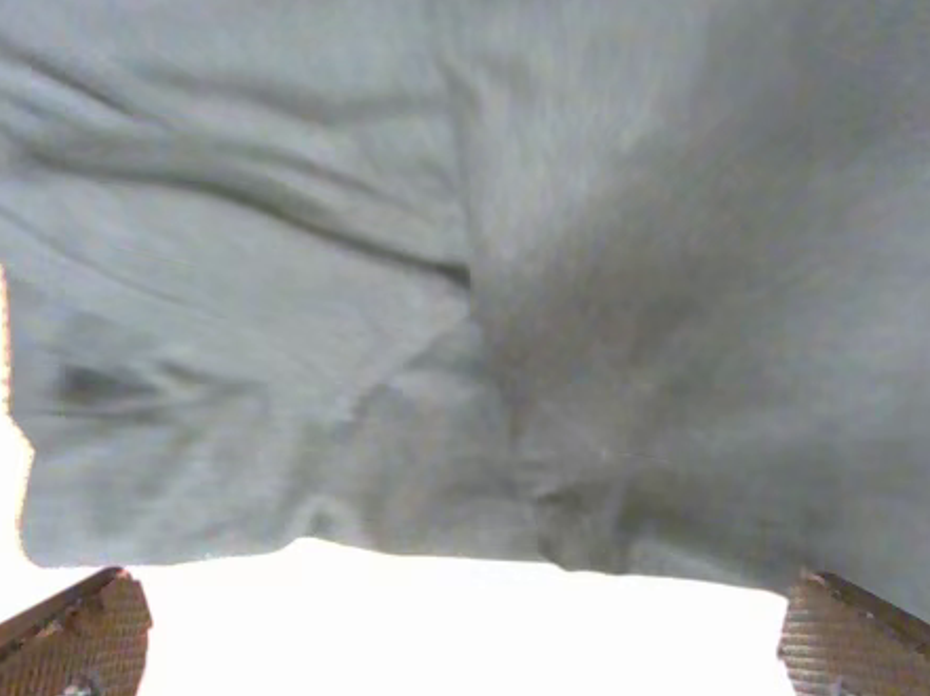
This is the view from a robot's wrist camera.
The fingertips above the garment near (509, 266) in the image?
no
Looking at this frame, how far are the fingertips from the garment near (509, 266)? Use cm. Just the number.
14.6
